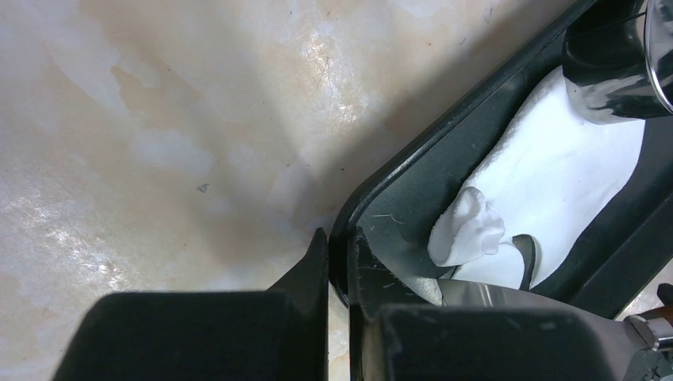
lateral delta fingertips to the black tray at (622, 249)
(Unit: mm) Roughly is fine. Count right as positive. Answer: 233
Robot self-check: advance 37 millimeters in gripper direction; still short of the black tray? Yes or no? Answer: Yes.
